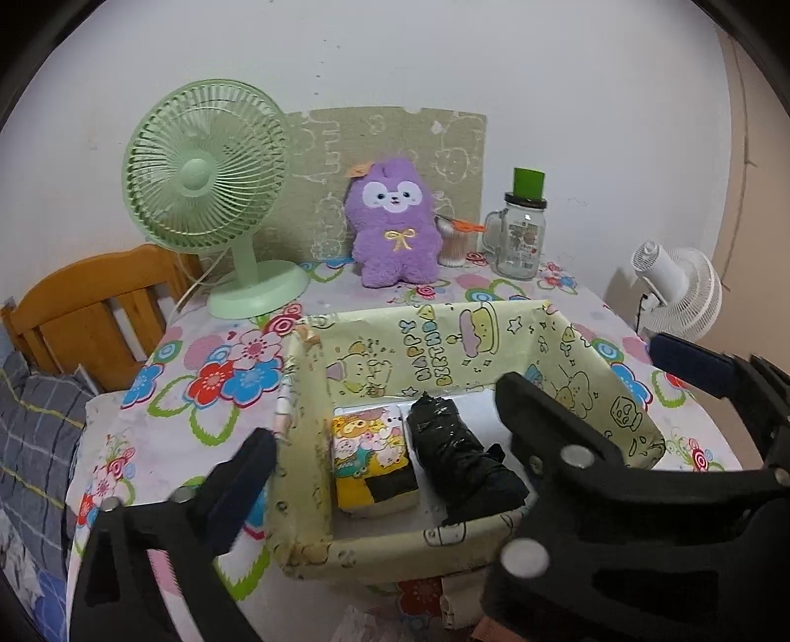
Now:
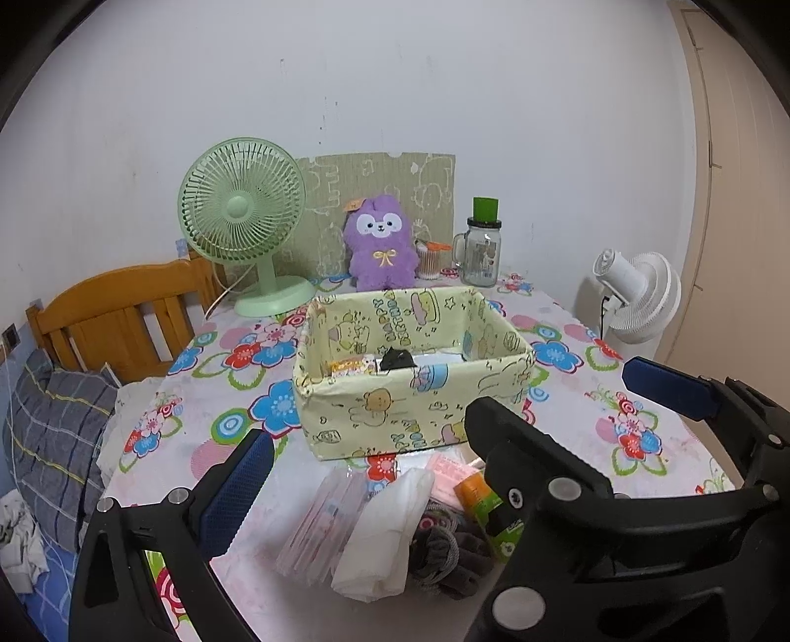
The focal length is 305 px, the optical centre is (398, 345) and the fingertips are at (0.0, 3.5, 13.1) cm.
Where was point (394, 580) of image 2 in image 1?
out of view
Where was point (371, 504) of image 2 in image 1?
out of view
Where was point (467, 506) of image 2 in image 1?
out of view
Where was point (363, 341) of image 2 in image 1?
[381, 382]
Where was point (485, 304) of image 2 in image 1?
[571, 334]
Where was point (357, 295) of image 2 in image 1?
[373, 310]
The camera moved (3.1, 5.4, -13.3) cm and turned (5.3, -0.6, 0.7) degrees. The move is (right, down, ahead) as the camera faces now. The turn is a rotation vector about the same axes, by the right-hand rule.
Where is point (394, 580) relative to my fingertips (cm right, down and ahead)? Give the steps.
In image 1: out of view, so can't triangulate
Depth ≈ 12.6 cm
Right of the camera ≈ -0.2 cm
Down from the camera ≈ 12.4 cm
Offset = (right, down, depth) − fingertips = (-0.2, 12.4, 12.6) − (0.0, 3.5, 13.1) = (-0.2, 8.9, -0.5) cm
Between the fingers? no
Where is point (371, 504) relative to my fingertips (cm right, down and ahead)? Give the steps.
In image 1: out of view, so can't triangulate
Depth ≈ 18.4 cm
Right of the camera ≈ -1.8 cm
Down from the camera ≈ 10.7 cm
Offset = (right, down, depth) − fingertips = (-1.8, 10.7, 18.4) − (0.0, 3.5, 13.1) = (-1.8, 7.2, 5.3) cm
Between the fingers? no
